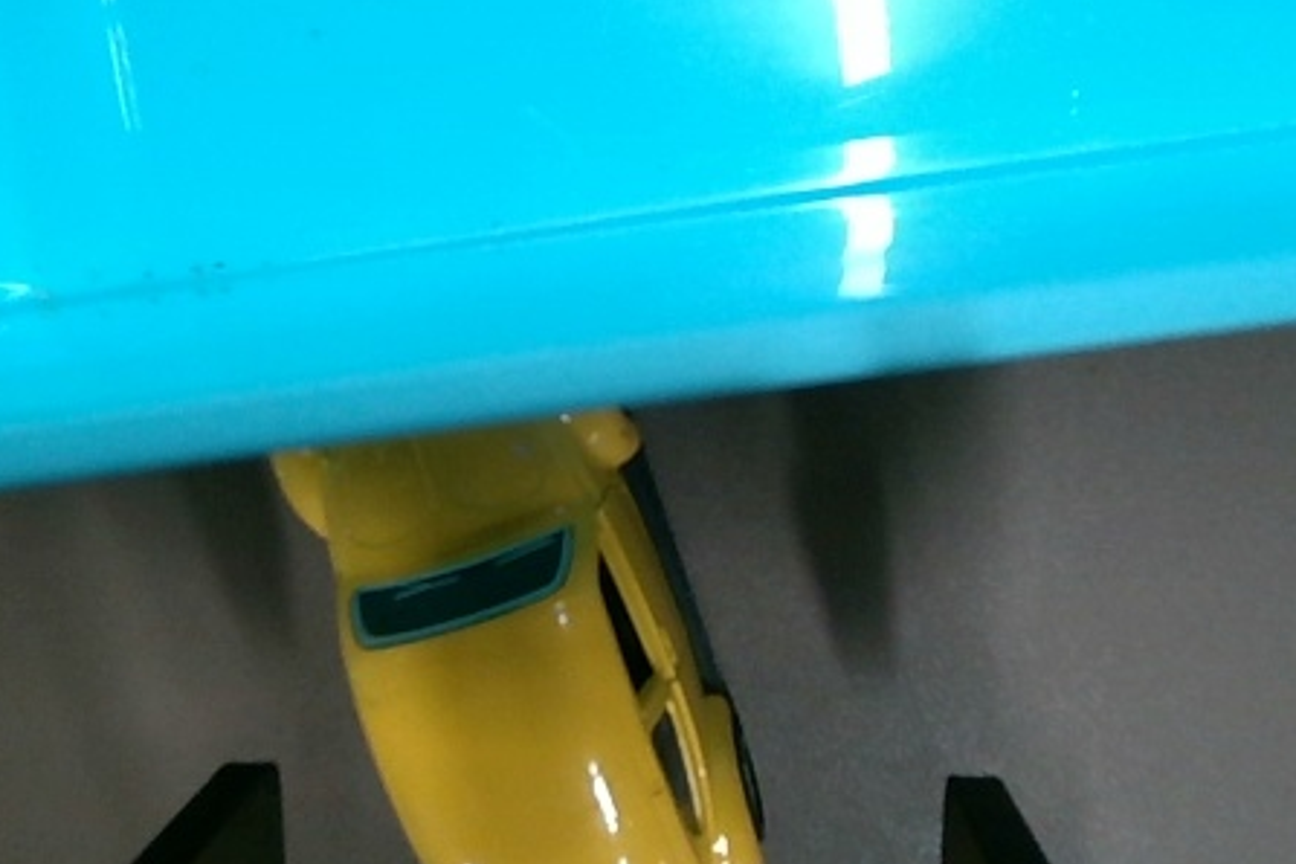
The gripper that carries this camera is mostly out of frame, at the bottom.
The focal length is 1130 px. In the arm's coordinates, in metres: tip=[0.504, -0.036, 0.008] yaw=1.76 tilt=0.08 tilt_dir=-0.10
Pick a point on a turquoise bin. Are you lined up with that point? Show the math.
Turquoise bin: pixel (247, 79)
Where the gripper would land: (614, 837)
Gap right in the picture ≈ -0.050 m
Gap up in the picture ≈ 0.110 m
Picture right, in the arm's axes = (cos(yaw), sin(yaw)) = (cos(1.76), sin(1.76)) = (-0.188, 0.982)
Picture up, in the arm's axes = (-sin(yaw), cos(yaw)) = (-0.982, -0.188)
Move = gap right × picture right + gap up × picture up = -0.050 × (-0.188, 0.982) + 0.110 × (-0.982, -0.188) = (-0.099, -0.070) m
Goal = tip + move = (0.504, -0.036) + (-0.099, -0.070) = (0.405, -0.106) m
Distance to move = √((-0.099)² + (-0.070)²) = 0.121 m
Lined up (within 0.02 m)? 0.121 ≥ 0.02, so no
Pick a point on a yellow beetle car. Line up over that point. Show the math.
Yellow beetle car: pixel (549, 720)
Where the gripper would land: (614, 837)
Gap right in the picture ≈ -0.005 m
Gap up in the picture ≈ 0.027 m
Picture right, in the arm's axes = (cos(yaw), sin(yaw)) = (cos(1.76), sin(1.76)) = (-0.188, 0.982)
Picture up, in the arm's axes = (-sin(yaw), cos(yaw)) = (-0.982, -0.188)
Move = gap right × picture right + gap up × picture up = -0.005 × (-0.188, 0.982) + 0.027 × (-0.982, -0.188) = (-0.026, -0.010) m
Goal = tip + move = (0.504, -0.036) + (-0.026, -0.010) = (0.478, -0.046) m
Distance to move = √((-0.026)² + (-0.010)²) = 0.028 m
Lined up before moving (within 0.02 m)? 0.028 ≥ 0.02, so no
